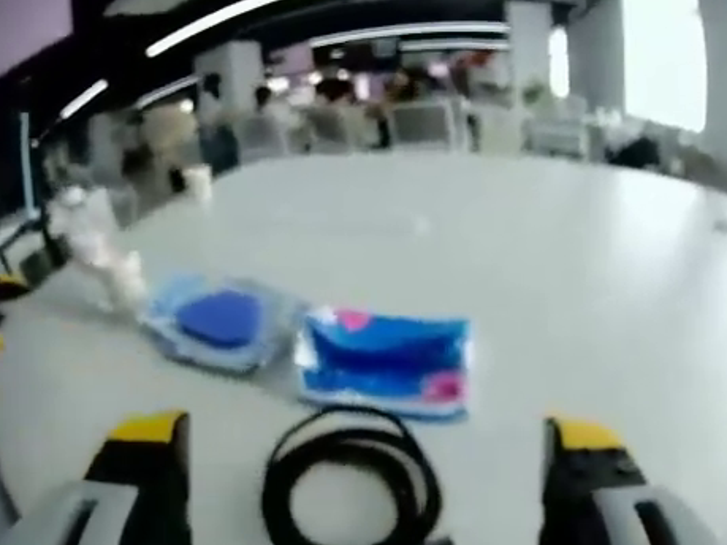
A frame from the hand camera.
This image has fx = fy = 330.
I'd like the distance from the camera to the point at (392, 198).
A. 63.2 cm
B. 44.1 cm
=> A
Can you tell how far the point at (404, 506) is from the camera?
A. 3.0 cm
B. 16.3 cm
C. 5.3 cm
D. 9.3 cm
=> B
between the point at (129, 106) and the point at (285, 133) which is further from camera
A. the point at (285, 133)
B. the point at (129, 106)
=> B
